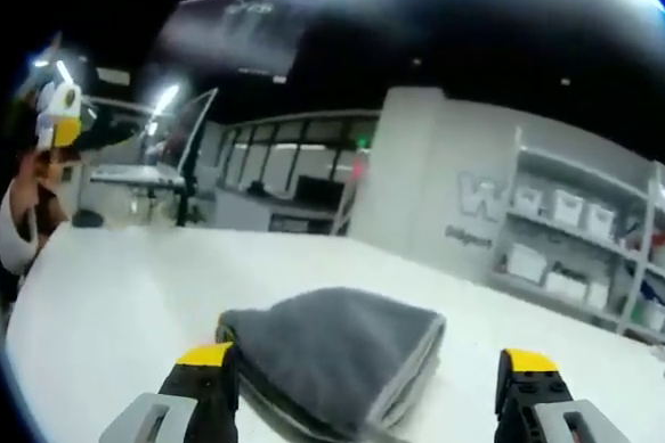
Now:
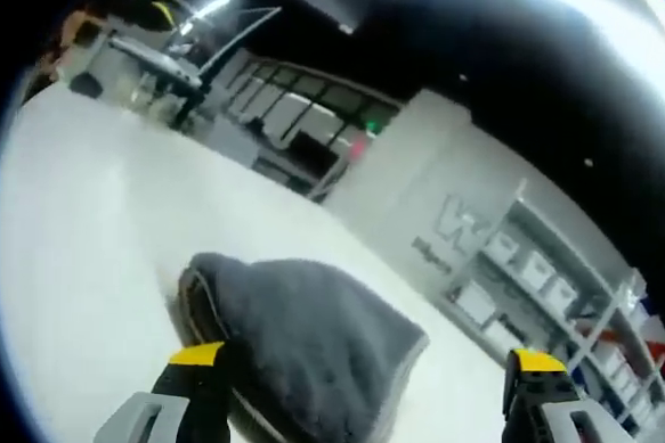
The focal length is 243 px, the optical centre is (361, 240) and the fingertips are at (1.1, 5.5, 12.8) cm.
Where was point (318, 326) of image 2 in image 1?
[325, 336]
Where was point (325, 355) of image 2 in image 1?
[331, 357]
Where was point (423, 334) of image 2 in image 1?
[436, 315]
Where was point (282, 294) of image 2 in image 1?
[293, 322]
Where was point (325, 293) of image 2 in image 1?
[333, 309]
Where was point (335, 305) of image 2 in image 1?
[342, 316]
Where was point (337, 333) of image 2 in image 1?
[342, 337]
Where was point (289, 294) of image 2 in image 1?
[299, 320]
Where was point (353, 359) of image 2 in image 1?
[356, 353]
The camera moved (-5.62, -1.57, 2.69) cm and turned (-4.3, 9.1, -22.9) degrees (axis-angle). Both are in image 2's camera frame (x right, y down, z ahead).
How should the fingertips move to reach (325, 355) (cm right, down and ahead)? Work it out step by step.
Same point in image 1: (331, 357)
Lens distortion: too large to triangulate
Depth ≈ 13.8 cm
Right of the camera ≈ -2.3 cm
Down from the camera ≈ 7.2 cm
Offset = (right, down, depth) - fingertips = (-2.3, 7.2, 13.8) - (1.1, 5.5, 12.8) = (-3.4, 1.7, 1.0) cm
Between the fingers? maybe
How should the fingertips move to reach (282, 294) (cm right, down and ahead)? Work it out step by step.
Same point in image 1: (293, 322)
Lens distortion: too large to triangulate
Depth ≈ 15.7 cm
Right of the camera ≈ -5.4 cm
Down from the camera ≈ 3.7 cm
Offset = (right, down, depth) - fingertips = (-5.4, 3.7, 15.7) - (1.1, 5.5, 12.8) = (-6.5, -1.8, 2.9) cm
Between the fingers? no
